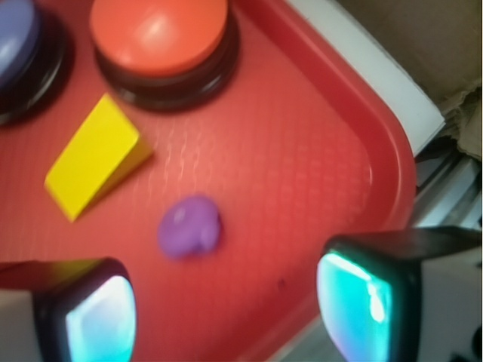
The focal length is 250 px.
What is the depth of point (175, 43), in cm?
12.0
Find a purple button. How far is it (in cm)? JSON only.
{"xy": [14, 41], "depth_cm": 12.1}
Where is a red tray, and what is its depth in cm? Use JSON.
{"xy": [317, 151], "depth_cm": 15.0}
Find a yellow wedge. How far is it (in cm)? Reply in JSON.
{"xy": [97, 167], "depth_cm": 12.7}
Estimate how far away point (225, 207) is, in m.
0.143
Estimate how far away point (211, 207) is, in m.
0.120
